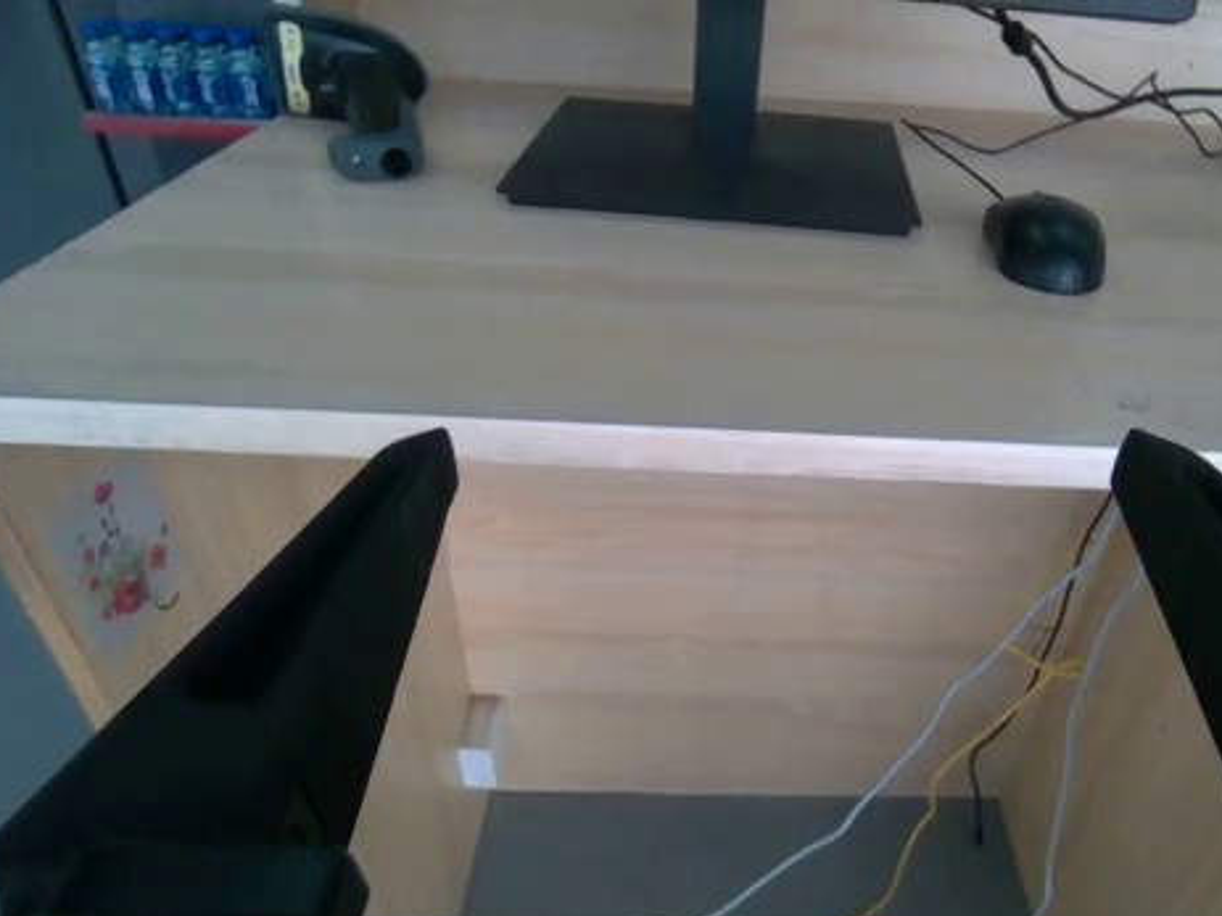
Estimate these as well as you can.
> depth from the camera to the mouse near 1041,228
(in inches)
About 16.2 inches
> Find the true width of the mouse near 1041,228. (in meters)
About 0.054 meters
